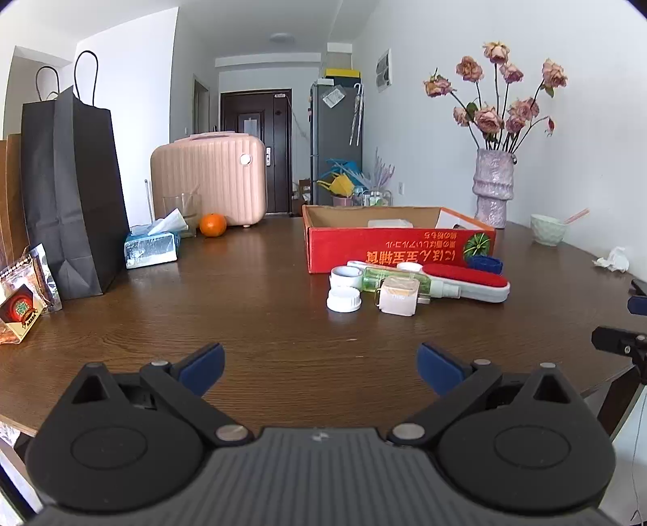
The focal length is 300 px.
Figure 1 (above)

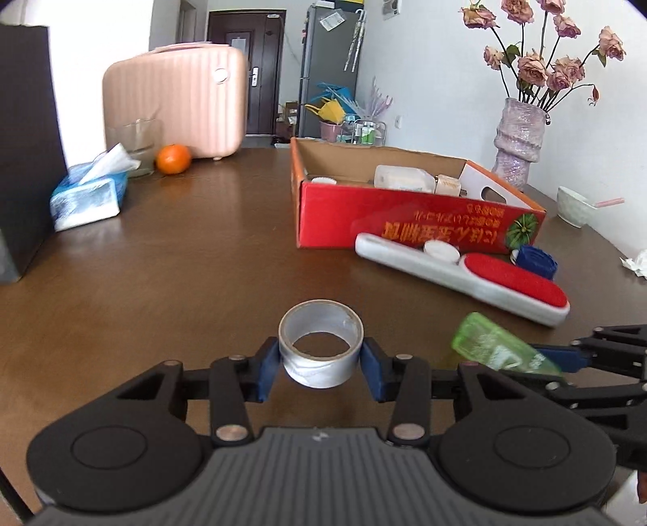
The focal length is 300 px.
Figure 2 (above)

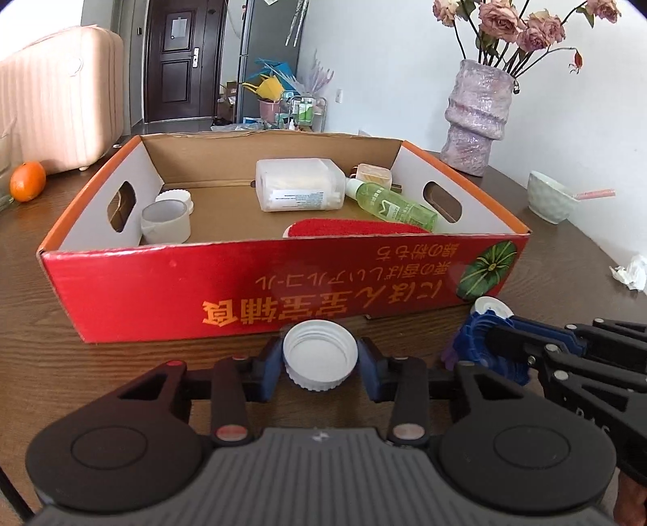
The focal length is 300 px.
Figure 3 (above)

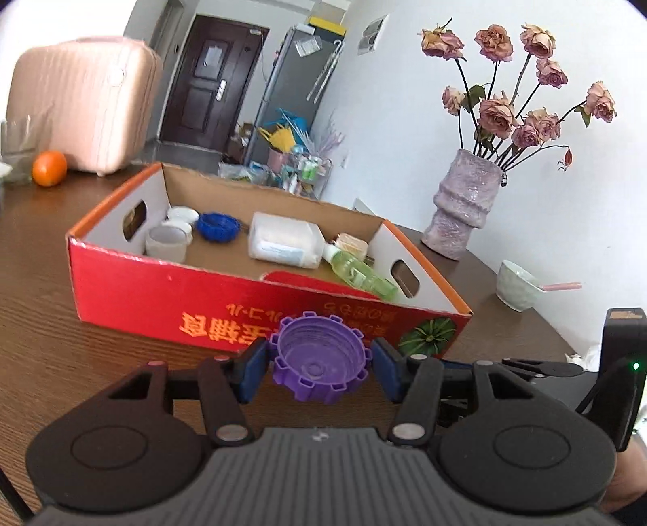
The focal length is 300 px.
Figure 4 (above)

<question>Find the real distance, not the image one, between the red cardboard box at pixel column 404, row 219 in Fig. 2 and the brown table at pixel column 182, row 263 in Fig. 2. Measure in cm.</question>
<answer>~21.9 cm</answer>
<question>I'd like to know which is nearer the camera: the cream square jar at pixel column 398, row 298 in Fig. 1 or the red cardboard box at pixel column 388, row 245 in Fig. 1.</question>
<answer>Looks like the cream square jar.</answer>
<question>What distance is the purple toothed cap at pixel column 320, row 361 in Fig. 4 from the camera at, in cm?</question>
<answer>It's roughly 14.3 cm from the lens.</answer>
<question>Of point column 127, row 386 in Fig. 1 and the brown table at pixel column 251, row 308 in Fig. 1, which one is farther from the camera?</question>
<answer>The more distant is the brown table at pixel column 251, row 308 in Fig. 1.</answer>
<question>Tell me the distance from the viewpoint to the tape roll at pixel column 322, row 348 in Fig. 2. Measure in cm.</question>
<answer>19.8 cm or so.</answer>
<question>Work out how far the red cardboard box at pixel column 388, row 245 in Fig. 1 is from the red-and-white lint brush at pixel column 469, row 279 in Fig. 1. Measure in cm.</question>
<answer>Close to 13.3 cm.</answer>
